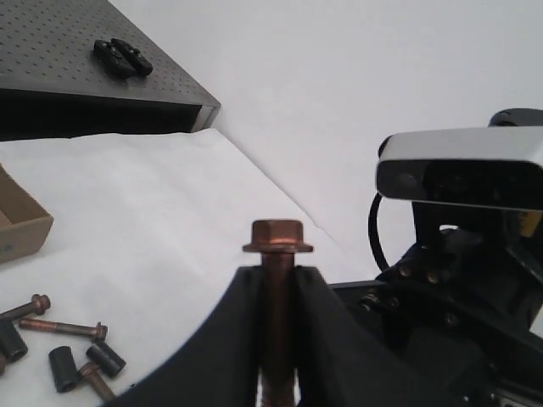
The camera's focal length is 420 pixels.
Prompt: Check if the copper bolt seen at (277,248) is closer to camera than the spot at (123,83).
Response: Yep

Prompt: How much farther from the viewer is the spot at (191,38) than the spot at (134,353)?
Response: 56.8cm

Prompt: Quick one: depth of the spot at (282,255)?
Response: 10.9cm

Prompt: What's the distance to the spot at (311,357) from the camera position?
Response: 7.9cm

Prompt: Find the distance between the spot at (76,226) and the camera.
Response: 51.4cm

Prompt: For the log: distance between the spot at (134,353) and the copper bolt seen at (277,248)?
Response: 38.0cm

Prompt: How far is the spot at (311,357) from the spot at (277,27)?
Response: 87.2cm

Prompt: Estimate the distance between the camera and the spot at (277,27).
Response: 87.4cm

